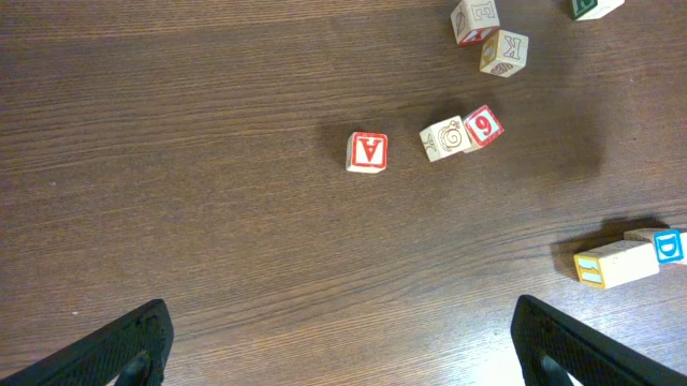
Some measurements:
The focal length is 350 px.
Q1. Which side of the frame should the arm head for if it wants to avoid the snail-like drawing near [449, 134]: left or right?
A1. left

Q2. Does moving the snail-like drawing to the image centre require increasing its x-coordinate?
A2. no

